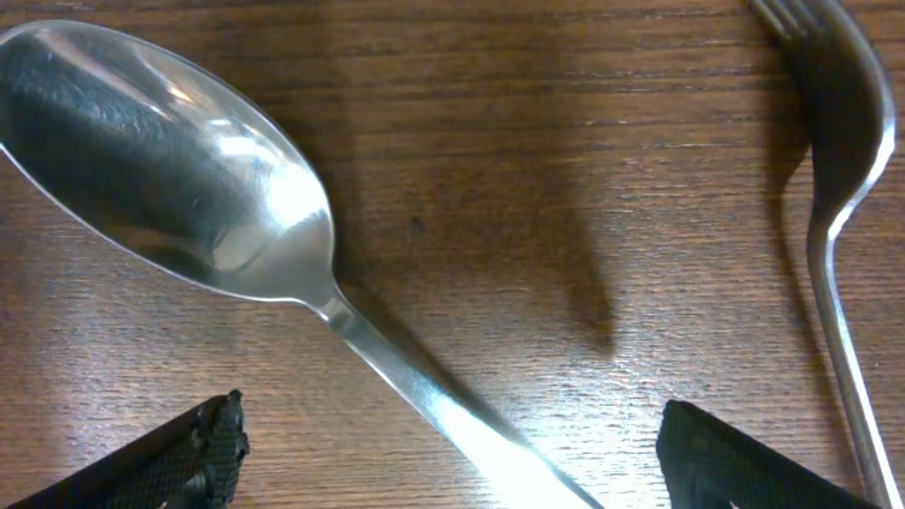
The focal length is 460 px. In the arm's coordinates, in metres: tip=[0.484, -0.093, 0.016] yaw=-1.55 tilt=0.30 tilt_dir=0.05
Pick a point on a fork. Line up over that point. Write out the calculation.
Fork: at (843, 85)
Where the gripper would land: (448, 382)
Gap right in the picture ≈ 0.083 m
Gap up in the picture ≈ 0.069 m
Picture right, in the arm's axes = (cos(yaw), sin(yaw)) = (cos(-1.55), sin(-1.55)) = (0.021, -1.000)
Picture up, in the arm's axes = (-sin(yaw), cos(yaw)) = (1.000, 0.021)
Move = gap right × picture right + gap up × picture up = 0.083 × (0.021, -1.000) + 0.069 × (1.000, 0.021) = (0.071, -0.082) m
Goal = tip + move = (0.484, -0.093) + (0.071, -0.082) = (0.555, -0.175) m
Distance to move = √(0.071² + (-0.082)²) = 0.108 m
Lined up before moving (within 0.02 m)? 0.108 ≥ 0.02, so no
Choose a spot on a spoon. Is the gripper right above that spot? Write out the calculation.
Spoon: at (143, 143)
Where the gripper would land: (448, 382)
Gap right in the picture ≈ -0.062 m
Gap up in the picture ≈ 0.057 m
Picture right, in the arm's axes = (cos(yaw), sin(yaw)) = (cos(-1.55), sin(-1.55)) = (0.021, -1.000)
Picture up, in the arm's axes = (-sin(yaw), cos(yaw)) = (1.000, 0.021)
Move = gap right × picture right + gap up × picture up = -0.062 × (0.021, -1.000) + 0.057 × (1.000, 0.021) = (0.056, 0.063) m
Goal = tip + move = (0.484, -0.093) + (0.056, 0.063) = (0.540, -0.030) m
Distance to move = √(0.056² + 0.063²) = 0.084 m
Lined up (within 0.02 m)? 0.084 ≥ 0.02, so no
